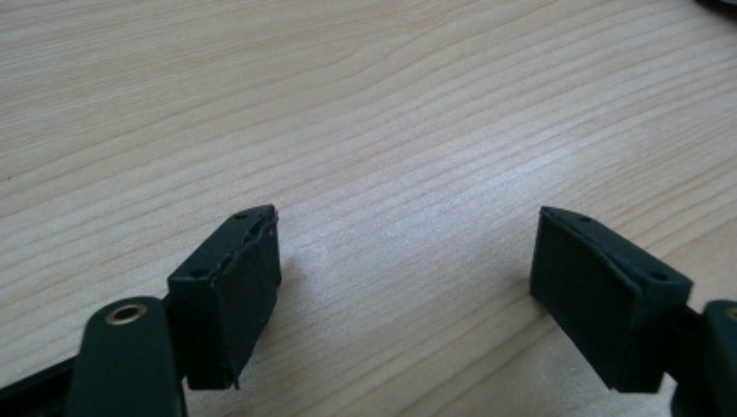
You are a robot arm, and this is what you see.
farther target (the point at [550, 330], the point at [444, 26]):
the point at [444, 26]
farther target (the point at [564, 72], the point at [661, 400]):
the point at [564, 72]
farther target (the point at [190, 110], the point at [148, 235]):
the point at [190, 110]
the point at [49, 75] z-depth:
144 mm
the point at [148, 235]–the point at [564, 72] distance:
157 mm
